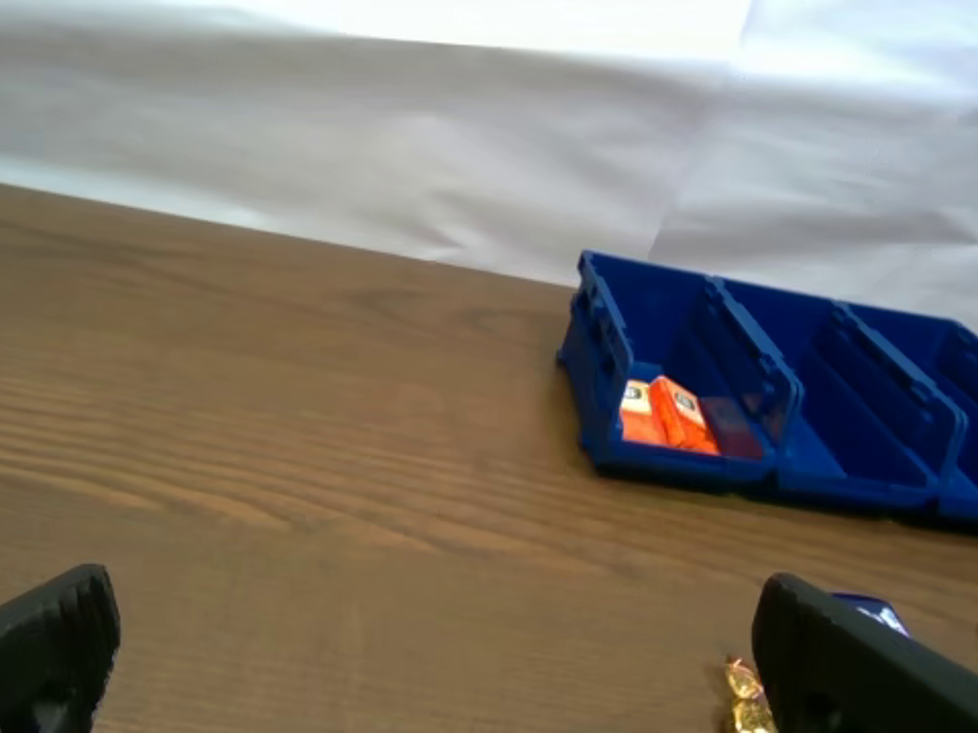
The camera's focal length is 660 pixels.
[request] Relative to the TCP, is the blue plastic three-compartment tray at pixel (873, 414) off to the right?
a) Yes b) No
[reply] a
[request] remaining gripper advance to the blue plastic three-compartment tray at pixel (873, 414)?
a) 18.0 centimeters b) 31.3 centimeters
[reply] b
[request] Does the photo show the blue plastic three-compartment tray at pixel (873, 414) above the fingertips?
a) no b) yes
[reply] b
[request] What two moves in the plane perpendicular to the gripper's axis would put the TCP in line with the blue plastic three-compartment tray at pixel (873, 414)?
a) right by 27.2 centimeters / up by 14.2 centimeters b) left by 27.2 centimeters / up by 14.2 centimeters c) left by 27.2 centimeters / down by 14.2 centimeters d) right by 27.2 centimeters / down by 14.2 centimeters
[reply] d
